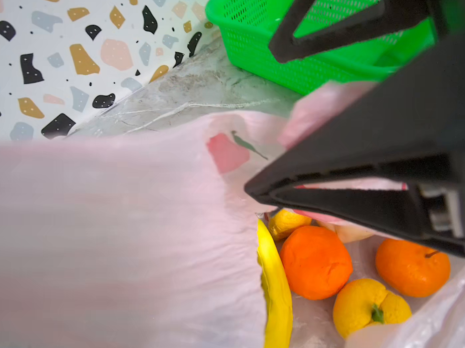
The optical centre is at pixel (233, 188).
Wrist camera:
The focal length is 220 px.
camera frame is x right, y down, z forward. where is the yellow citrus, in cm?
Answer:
(12.5, 9.0, 20.3)
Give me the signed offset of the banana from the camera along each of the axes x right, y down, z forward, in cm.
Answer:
(4.5, 8.6, 22.1)
